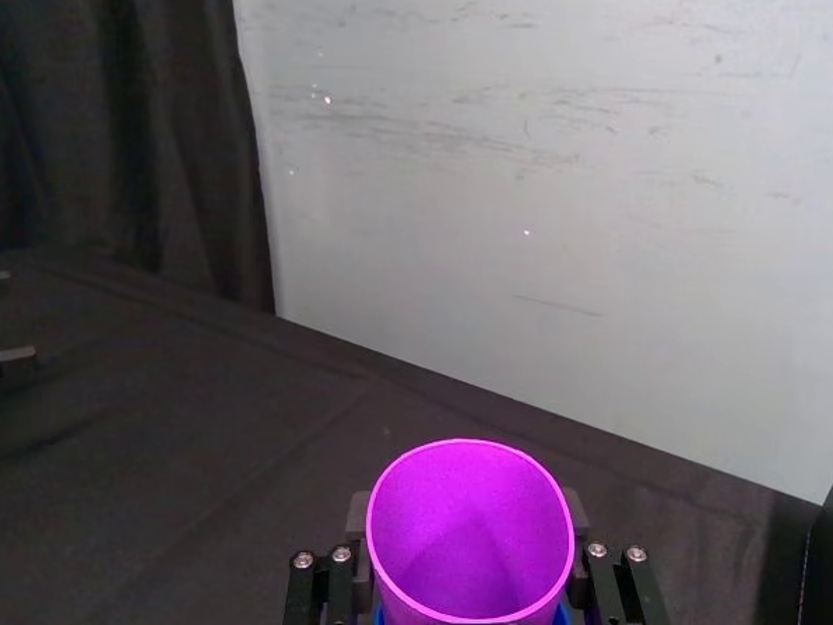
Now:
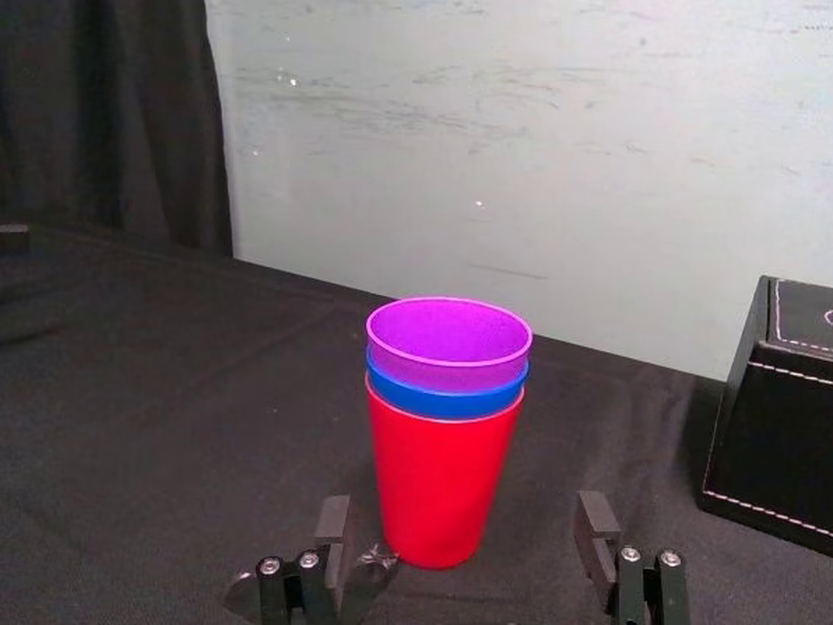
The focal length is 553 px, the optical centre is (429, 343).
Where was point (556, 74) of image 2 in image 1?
[615, 95]
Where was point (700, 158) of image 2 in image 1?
[783, 193]
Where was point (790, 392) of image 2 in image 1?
out of view
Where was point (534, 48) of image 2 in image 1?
[590, 66]
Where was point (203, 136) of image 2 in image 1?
[237, 159]
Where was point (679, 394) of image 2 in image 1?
[755, 524]
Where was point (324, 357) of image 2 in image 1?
[352, 466]
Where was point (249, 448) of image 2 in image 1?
[264, 616]
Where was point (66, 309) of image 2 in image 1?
[91, 397]
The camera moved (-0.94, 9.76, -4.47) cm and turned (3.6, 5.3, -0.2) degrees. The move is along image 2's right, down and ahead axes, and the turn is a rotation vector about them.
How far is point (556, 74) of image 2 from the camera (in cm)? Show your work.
Same point in image 1: (615, 95)
Lens distortion: small
With the camera's turn undone = (615, 95) rotated by (-3.6, -5.3, 0.2) degrees = (556, 142)
Shift in y = 142 - 74 = 68 px
Pixels from centre = 142 - 343 = -201 px
Depth = (focal length · move down - pixels from centre · move ahead) / shift = (553 · 9.76 - (-201) · (-4.47)) / 68 = (5397.28 - 898.47) / 68 = 4498.81 / 68 = 66.2 cm
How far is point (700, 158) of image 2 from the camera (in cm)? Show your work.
Same point in image 1: (783, 193)
Lens distortion: small
With the camera's turn undone = (783, 193) rotated by (-3.6, -5.3, 0.2) degrees = (711, 238)
Shift in y = 238 - 158 = 80 px
Pixels from centre = 238 - 343 = -105 px
Depth = (focal length · move down - pixels from centre · move ahead) / shift = (553 · 9.76 - (-105) · (-4.47)) / 80 = (5397.28 - 469.35) / 80 = 4927.93 / 80 = 61.6 cm
